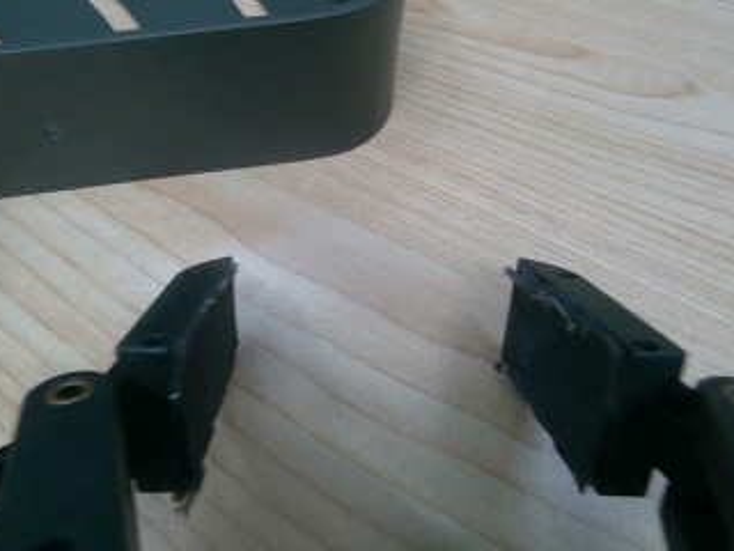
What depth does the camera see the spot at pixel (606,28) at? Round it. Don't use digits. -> seventeen centimetres
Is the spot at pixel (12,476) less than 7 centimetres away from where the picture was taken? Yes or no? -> yes
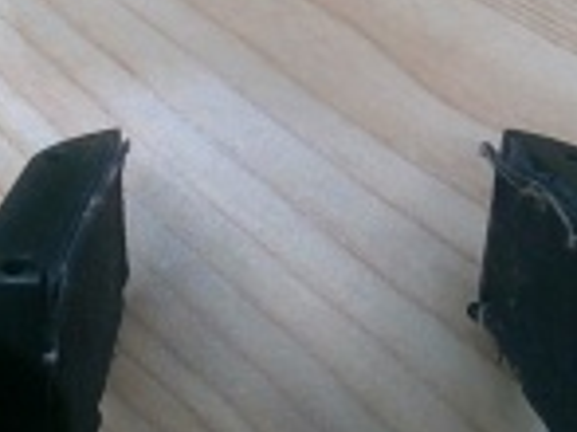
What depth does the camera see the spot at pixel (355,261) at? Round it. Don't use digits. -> eleven centimetres
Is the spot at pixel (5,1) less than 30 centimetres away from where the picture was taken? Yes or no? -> yes
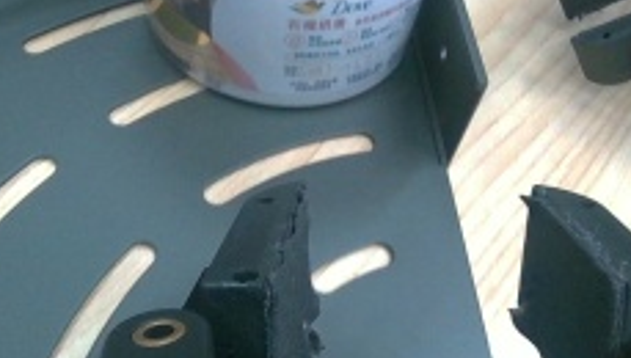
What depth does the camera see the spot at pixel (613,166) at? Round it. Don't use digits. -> twenty centimetres
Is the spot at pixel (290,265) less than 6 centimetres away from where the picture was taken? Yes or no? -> no
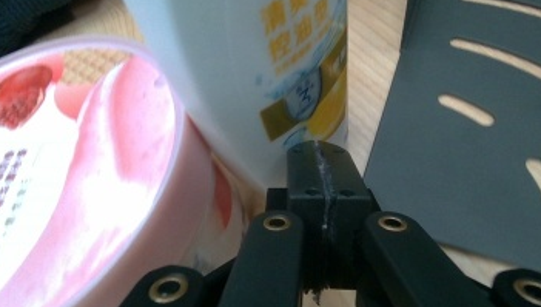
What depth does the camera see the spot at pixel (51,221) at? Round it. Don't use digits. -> eight centimetres
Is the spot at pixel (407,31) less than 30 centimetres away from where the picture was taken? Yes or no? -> yes
